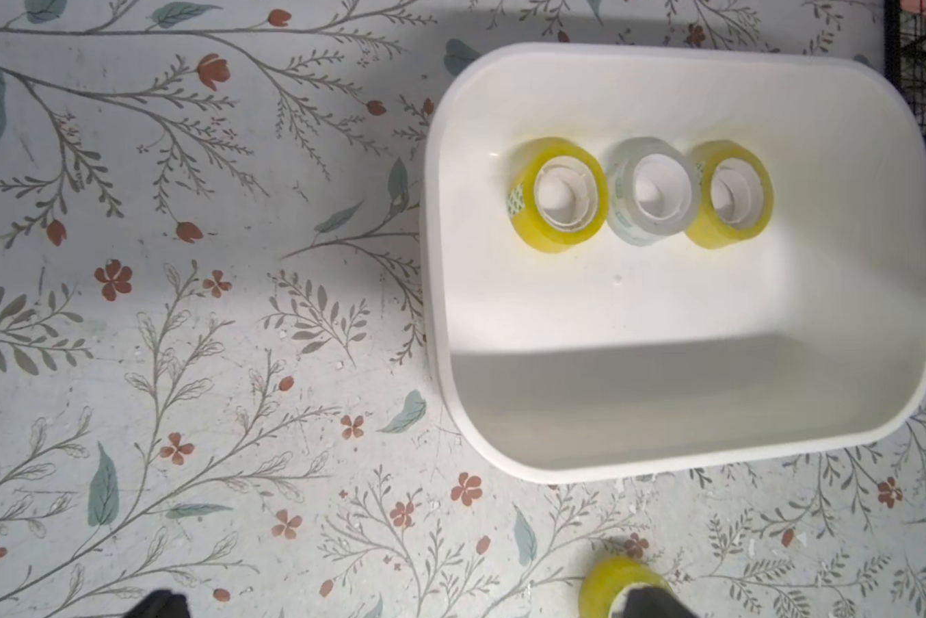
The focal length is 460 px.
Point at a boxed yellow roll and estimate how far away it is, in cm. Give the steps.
Location: (559, 202)
Edges: (518, 175), (601, 222)
Size in pixels = sqrt((601 - 518)^2 + (222 - 175)^2) = 95 px
Real size: about 4.9 cm
Depth = focal length * real size / size in pixels = 460 * 4.9 / 95 = 23.7 cm
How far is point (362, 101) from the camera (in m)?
0.24
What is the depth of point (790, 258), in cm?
27.2
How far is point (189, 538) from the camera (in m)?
0.22
